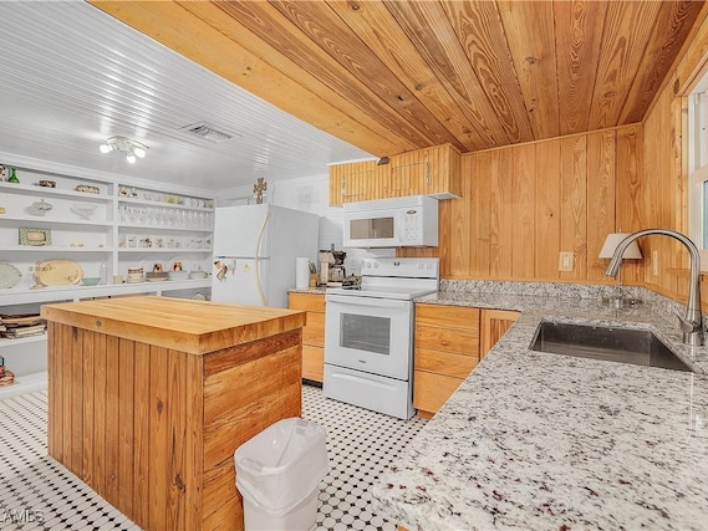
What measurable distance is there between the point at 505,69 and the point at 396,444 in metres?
2.24

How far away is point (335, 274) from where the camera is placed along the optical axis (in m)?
3.63

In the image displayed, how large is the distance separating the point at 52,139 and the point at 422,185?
316cm

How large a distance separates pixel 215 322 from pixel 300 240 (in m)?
2.30

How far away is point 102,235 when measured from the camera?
167 inches

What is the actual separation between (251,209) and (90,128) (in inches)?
53.6

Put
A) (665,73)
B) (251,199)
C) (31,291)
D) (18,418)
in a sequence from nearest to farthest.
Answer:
(665,73), (18,418), (31,291), (251,199)

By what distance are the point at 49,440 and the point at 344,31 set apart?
274 centimetres

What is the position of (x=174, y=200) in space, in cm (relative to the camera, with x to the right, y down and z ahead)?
(-251, -91, 490)

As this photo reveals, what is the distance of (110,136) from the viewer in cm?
288

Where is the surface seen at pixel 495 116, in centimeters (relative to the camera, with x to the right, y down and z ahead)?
(92, -97, 226)

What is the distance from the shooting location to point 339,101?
206cm

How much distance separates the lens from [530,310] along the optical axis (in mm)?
2092

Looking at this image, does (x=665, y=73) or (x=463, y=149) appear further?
(x=463, y=149)

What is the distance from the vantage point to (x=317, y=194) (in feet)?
14.2

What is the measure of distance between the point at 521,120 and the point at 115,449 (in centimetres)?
297

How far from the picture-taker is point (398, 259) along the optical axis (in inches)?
126

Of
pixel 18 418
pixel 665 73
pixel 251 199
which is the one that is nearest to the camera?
pixel 665 73

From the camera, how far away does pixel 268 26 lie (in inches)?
56.2

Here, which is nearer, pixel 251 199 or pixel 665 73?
pixel 665 73

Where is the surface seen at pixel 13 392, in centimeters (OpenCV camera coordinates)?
(-304, 113, 312)

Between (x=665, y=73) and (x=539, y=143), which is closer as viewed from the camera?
(x=665, y=73)

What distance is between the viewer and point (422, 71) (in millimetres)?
1728
